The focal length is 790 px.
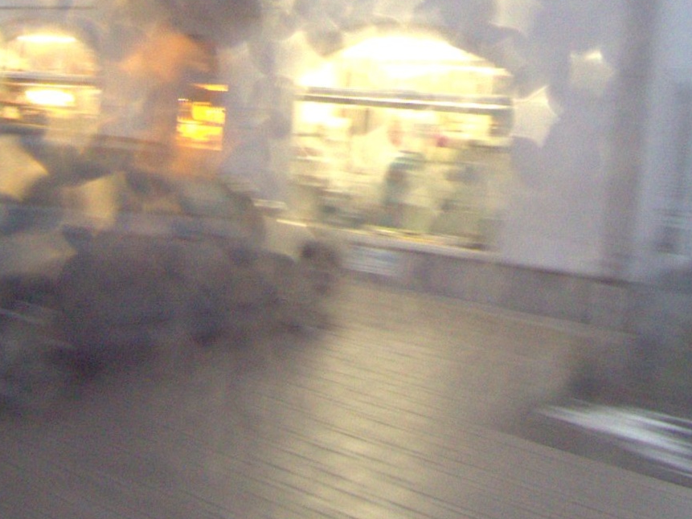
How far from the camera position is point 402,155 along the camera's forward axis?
34.4 ft

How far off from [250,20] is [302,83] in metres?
1.12

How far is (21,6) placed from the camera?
42.3 ft

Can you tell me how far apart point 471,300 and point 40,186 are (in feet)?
18.6

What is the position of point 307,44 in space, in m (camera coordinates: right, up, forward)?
(-0.50, 2.71, 10.25)

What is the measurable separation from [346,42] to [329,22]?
35 cm

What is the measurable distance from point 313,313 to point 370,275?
9.48ft

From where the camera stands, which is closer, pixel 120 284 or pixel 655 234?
pixel 120 284

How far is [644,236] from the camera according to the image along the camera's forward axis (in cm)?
827

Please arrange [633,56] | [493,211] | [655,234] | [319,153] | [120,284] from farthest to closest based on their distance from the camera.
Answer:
[319,153] → [493,211] → [655,234] → [633,56] → [120,284]

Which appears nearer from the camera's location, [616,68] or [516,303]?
[616,68]

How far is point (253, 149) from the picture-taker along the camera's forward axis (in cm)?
1072

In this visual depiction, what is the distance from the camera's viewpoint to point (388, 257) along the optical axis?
31.7 ft

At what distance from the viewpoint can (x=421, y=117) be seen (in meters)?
10.4

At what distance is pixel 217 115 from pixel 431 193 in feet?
10.3

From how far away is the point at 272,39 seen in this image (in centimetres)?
1051

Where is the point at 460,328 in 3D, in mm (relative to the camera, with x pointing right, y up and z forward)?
(1078, -620, 7449)

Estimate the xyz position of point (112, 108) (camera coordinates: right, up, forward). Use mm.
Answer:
(-3471, 2171, 11943)

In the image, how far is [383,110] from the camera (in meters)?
10.8

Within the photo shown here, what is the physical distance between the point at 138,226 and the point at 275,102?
5.79 metres

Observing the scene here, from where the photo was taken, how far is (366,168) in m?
11.5

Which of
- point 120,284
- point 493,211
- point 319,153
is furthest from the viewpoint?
point 319,153

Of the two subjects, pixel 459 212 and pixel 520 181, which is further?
pixel 459 212
